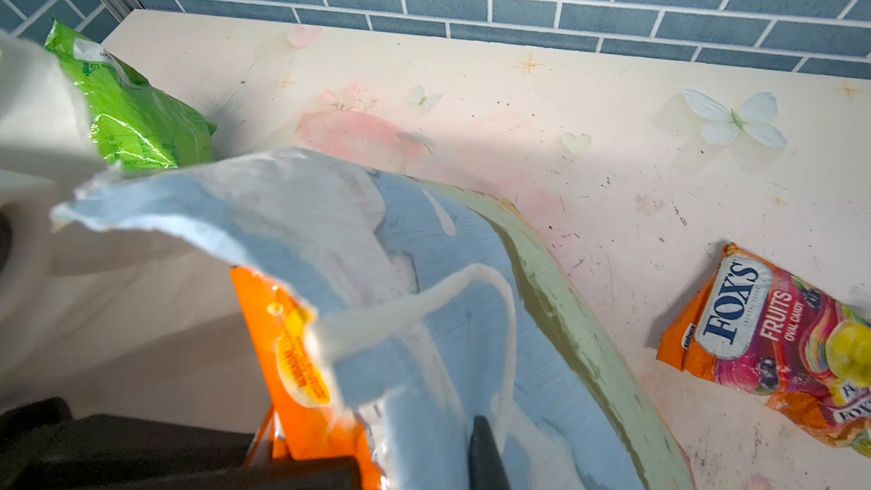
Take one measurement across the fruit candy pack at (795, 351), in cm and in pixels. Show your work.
Physical size ≈ 9.5 cm
Edge pixels: (774, 409), (819, 289)
Apparent size = √((819 - 774)² + (409 - 289)²) = 128 px
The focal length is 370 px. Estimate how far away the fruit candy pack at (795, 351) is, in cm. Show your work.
Depth = focal length × physical size / apparent size = 370 × 9.5 / 128 = 27.5 cm
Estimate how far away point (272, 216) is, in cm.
7.4
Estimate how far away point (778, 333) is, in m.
0.272
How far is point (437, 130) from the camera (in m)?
0.446
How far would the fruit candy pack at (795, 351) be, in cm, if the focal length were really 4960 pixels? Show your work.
Depth = focal length × physical size / apparent size = 4960 × 9.5 / 128 = 368.1 cm
